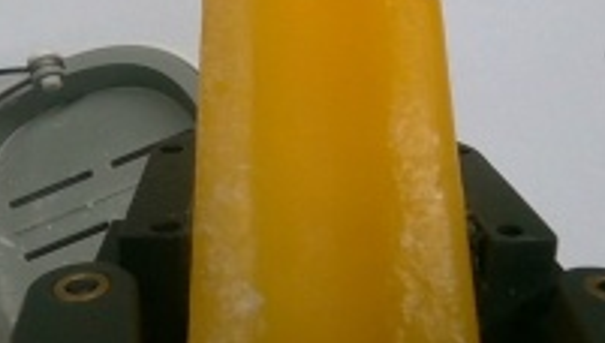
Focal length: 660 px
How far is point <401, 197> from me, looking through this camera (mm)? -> 75
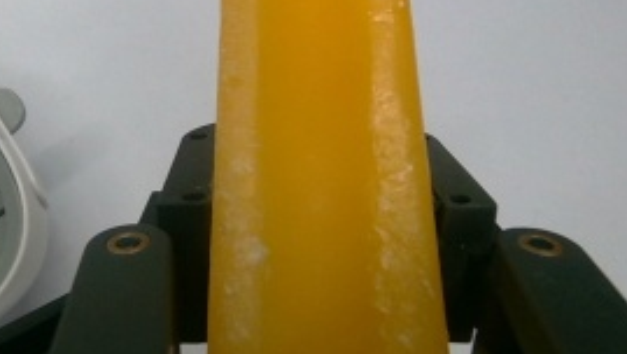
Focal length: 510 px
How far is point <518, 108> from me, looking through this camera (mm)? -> 272
